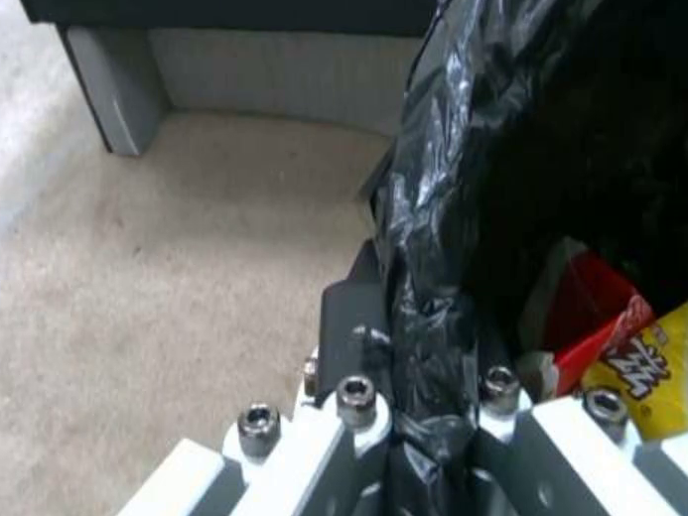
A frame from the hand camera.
Prompt: By how much does the camera's distance to the yellow snack wrapper at (676,376) exceed its distance to point (506,99), in mm? Answer in a sentence.
Response: From the viewpoint, the yellow snack wrapper at (676,376) is farther than point (506,99) by approximately 100 millimetres.

Prompt: Is point (27,381) more in the foreground than point (361,423)?
Response: nope

Prompt: For this image, determine the depth of point (182,193). Give it in mm. Answer in a sentence.
Response: Along the camera's viewing axis, point (182,193) is 775 millimetres out.

Prompt: Find the distance between point (27,150) and the camera. Give it in mm. Answer in a sentence.
Response: From the lens, point (27,150) is about 895 millimetres away.

